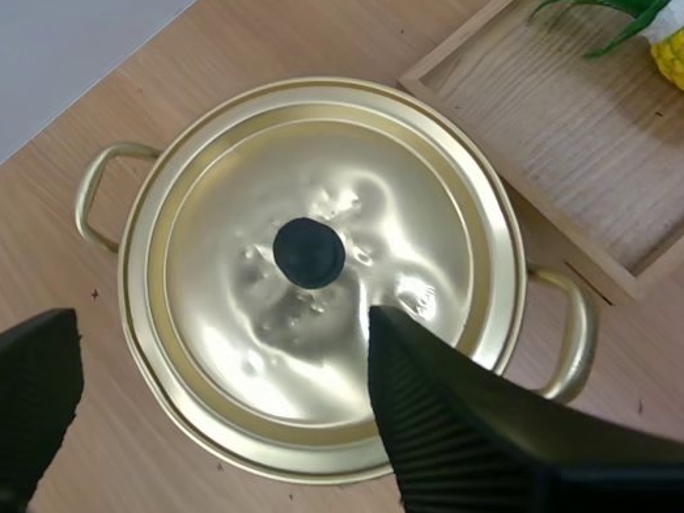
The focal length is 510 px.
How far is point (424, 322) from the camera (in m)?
0.203
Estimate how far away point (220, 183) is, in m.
0.231
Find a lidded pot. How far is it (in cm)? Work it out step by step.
Location: (243, 216)
Edge pixels: (132, 355), (510, 204)
Size in pixels = √((510 - 132)² + (355 - 204)²) = 407 px
Real size ≈ 16.9 cm
Distance from the camera = focal length × real size / size in pixels = 510 × 16.9 / 407 = 21.2 cm
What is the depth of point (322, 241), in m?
0.187
